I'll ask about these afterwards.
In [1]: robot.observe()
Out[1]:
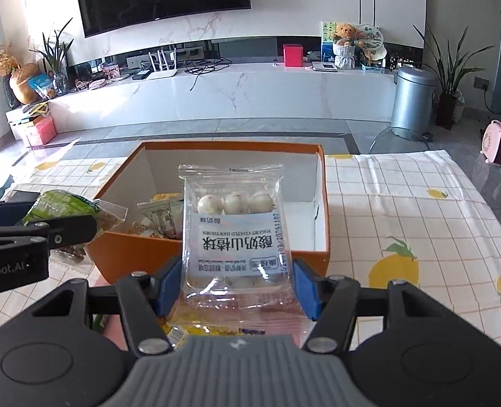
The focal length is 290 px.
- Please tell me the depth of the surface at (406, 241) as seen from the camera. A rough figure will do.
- 0.4 metres
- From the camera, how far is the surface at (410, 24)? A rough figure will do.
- 1.4 metres
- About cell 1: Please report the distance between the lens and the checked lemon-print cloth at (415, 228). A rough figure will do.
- 0.4 metres
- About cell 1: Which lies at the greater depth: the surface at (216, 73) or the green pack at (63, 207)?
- the surface at (216, 73)
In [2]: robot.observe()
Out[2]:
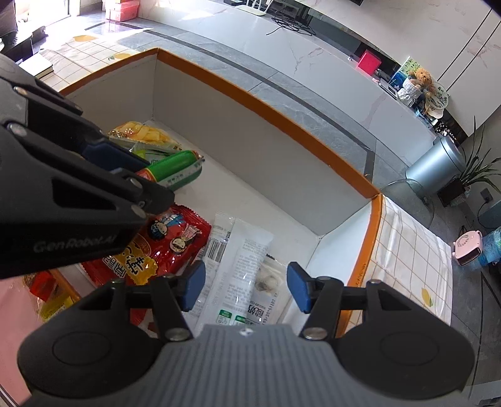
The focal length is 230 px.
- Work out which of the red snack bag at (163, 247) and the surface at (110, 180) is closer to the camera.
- the surface at (110, 180)
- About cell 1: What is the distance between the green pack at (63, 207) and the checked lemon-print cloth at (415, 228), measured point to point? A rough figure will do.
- 0.5 metres
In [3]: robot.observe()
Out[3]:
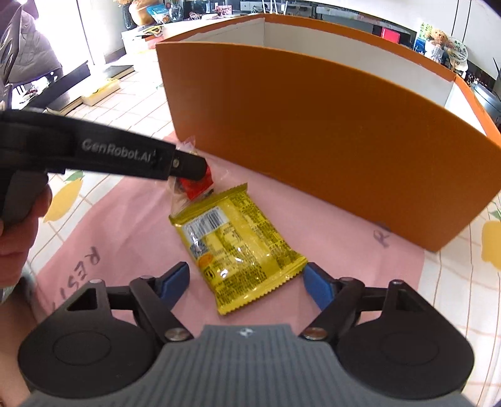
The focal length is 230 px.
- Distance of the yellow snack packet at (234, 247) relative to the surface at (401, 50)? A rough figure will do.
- 0.3 metres
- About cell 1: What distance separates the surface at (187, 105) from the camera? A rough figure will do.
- 1.7 metres
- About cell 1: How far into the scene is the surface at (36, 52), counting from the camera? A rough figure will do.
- 1.6 metres
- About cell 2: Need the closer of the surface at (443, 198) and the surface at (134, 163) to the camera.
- the surface at (134, 163)
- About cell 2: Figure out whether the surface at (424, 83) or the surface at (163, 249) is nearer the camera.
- the surface at (163, 249)
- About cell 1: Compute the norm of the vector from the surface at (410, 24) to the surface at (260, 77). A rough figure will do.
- 1.1 metres
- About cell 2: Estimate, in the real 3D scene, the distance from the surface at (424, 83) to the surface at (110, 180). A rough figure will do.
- 1.7 metres
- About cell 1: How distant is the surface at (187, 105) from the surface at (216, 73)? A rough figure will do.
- 0.3 metres
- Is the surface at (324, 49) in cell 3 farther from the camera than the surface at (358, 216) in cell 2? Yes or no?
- yes
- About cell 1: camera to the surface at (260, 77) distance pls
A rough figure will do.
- 1.6 metres
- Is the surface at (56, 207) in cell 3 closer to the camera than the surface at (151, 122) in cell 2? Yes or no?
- yes
